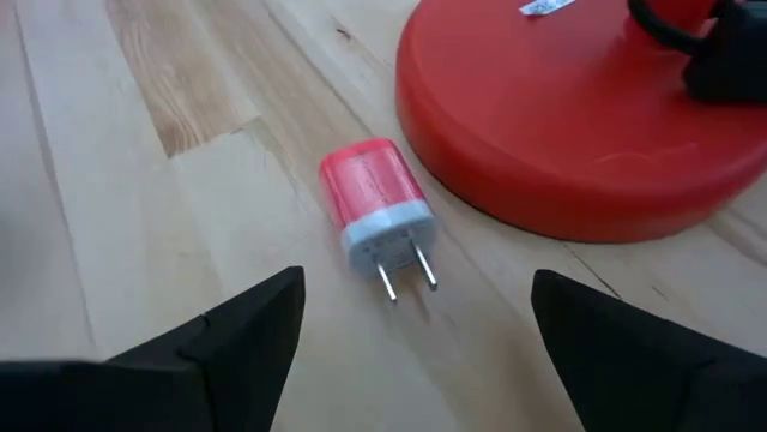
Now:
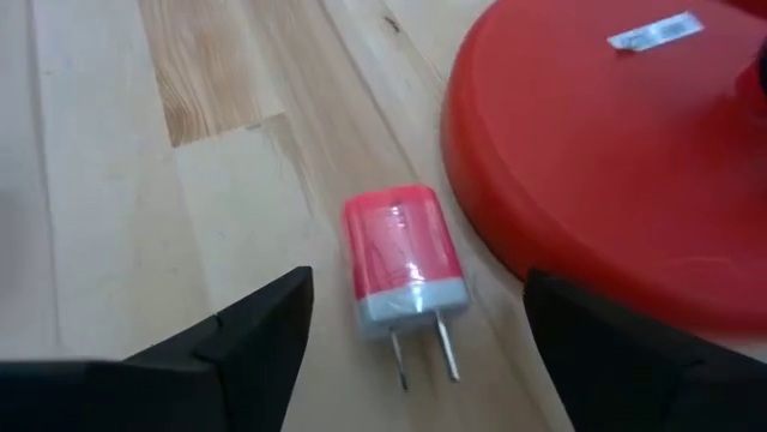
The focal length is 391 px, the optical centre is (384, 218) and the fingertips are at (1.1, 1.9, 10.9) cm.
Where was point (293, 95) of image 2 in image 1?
[266, 100]
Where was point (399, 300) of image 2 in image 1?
[373, 223]
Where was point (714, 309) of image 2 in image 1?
[638, 193]
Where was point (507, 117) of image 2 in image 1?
[445, 78]
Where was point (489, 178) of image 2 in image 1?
[434, 125]
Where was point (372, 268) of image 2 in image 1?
[348, 205]
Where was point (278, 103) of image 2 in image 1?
[255, 109]
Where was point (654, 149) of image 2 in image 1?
[570, 84]
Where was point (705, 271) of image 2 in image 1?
[625, 166]
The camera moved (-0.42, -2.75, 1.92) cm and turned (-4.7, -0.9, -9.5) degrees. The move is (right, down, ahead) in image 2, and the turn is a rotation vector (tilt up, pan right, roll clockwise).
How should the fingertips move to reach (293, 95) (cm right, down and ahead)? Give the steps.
Match in image 1: (266, 100)
Lens distortion: small
Without the rotation = (266, 100) rotated by (4.7, 0.9, 9.5) degrees = (293, 47)
Parallax in y = 47 - 95 = -48 px
Pixels from centre = 47 - 218 = -171 px
Depth = (focal length · move down - pixels from centre · move ahead) / parallax = (391 · (-2.75) - (-171) · 1.92) / (-48) = (-1075.25 - (-328.32)) / (-48) = -746.93 / (-48) = 15.6 cm
Right of the camera = (x - centre x) · depth / focal length = (293 - 384) · 15.6 / 391 = -3.6 cm
Down from the camera = (y - centre y) · depth / focal length = (95 - 218) · 15.6 / 391 = -4.9 cm
From the fingertips = (right, down, depth) - fingertips = (-3.6, -4.9, 15.6) - (1.1, 1.9, 10.9) = (-4.7, -6.8, 4.7) cm
Between the fingers? no
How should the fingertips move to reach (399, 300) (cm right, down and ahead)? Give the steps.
Match in image 1: (373, 223)
Lens distortion: small
Without the rotation = (373, 223) rotated by (4.7, 0.9, 9.5) degrees = (381, 190)
Parallax in y = 190 - 300 = -110 px
Pixels from centre = 190 - 218 = -28 px
Depth = (focal length · move down - pixels from centre · move ahead) / parallax = (391 · (-2.75) - (-28) · 1.92) / (-110) = (-1075.25 - (-53.76)) / (-110) = -1021.49 / (-110) = 9.3 cm
Right of the camera = (x - centre x) · depth / focal length = (399 - 384) · 9.3 / 391 = 0.4 cm
Down from the camera = (y - centre y) · depth / focal length = (300 - 218) · 9.3 / 391 = 2.0 cm
From the fingertips = (right, down, depth) - fingertips = (0.4, 2.0, 9.3) - (1.1, 1.9, 10.9) = (-0.7, 0.1, -1.6) cm
Between the fingers? yes
